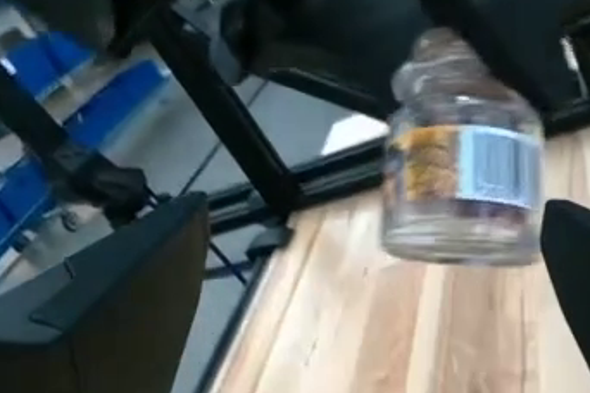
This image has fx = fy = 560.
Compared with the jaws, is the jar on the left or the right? right
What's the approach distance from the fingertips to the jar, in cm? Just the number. 2.6
